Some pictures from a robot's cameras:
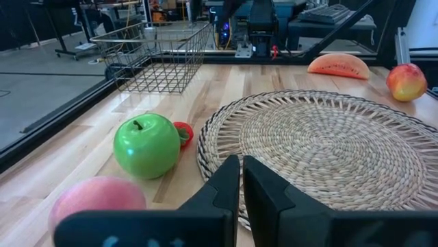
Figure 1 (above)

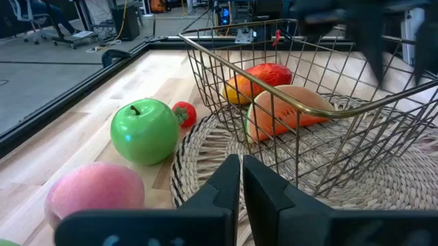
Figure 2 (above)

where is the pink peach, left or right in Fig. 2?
Left.
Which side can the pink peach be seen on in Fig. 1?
Left.
